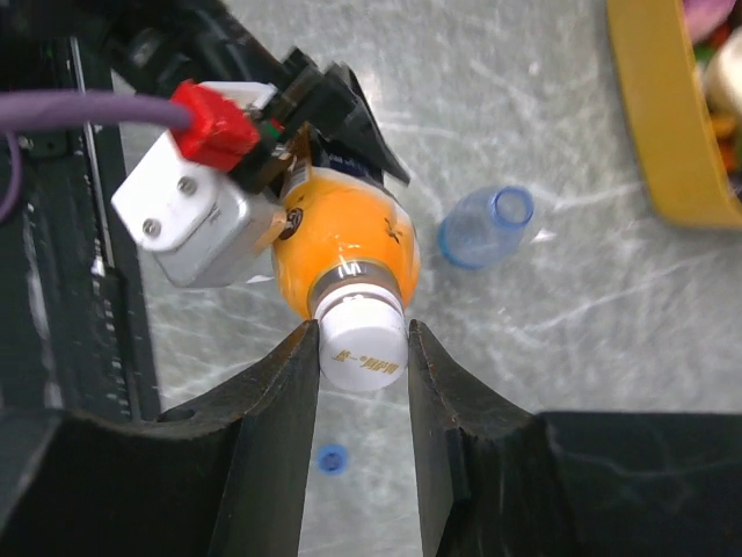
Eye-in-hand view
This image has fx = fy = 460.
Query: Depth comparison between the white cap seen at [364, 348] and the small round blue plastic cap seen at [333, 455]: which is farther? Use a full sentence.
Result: Checking the white cap seen at [364, 348] against the small round blue plastic cap seen at [333, 455], the farther from the camera turns out to be the small round blue plastic cap.
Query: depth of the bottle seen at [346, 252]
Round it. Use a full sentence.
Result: Measured from the camera, the bottle seen at [346, 252] is 0.16 m away.
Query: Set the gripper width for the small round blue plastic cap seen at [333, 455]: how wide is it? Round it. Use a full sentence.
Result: For the small round blue plastic cap seen at [333, 455], the width is 0.03 m.
